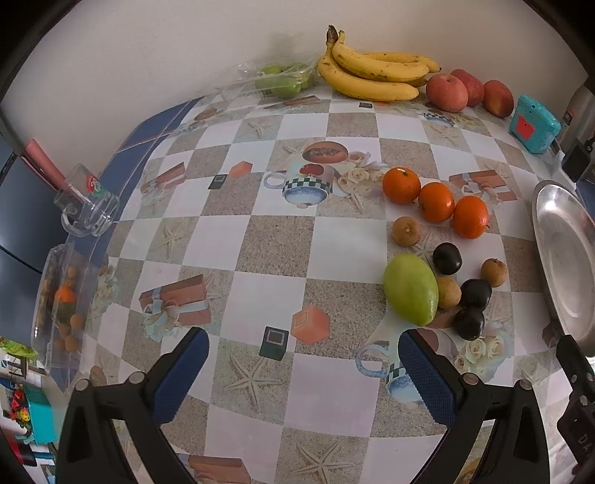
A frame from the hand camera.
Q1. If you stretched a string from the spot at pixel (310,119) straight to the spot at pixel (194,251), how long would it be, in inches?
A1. Around 9.2 inches, point to point.

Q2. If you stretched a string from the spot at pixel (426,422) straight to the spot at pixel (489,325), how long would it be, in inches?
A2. Around 3.8 inches, point to point.

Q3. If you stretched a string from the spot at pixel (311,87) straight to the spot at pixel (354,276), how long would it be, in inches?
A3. Around 14.4 inches, point to point.

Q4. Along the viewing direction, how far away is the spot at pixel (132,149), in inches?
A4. It's roughly 15.2 inches from the lens.

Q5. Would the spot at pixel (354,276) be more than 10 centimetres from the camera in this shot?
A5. yes

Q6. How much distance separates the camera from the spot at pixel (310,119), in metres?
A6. The depth is 0.277 metres.

